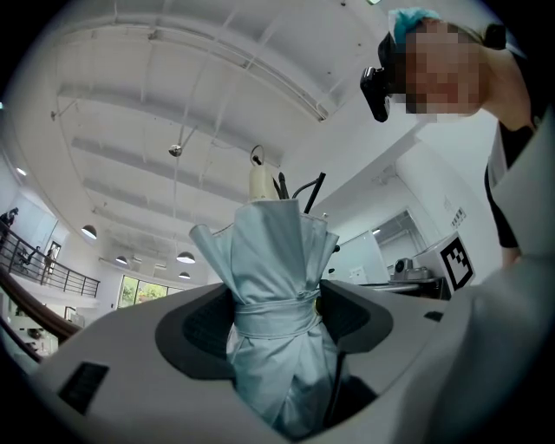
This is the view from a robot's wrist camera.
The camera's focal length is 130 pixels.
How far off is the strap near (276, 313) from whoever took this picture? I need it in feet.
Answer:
0.2
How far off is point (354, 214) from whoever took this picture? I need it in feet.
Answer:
9.8
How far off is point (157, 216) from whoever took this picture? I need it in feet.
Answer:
10.9
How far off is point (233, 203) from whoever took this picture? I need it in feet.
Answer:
11.4
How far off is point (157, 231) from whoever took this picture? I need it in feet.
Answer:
12.7
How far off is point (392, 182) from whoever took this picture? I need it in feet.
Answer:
7.6
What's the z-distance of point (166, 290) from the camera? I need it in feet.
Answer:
16.1
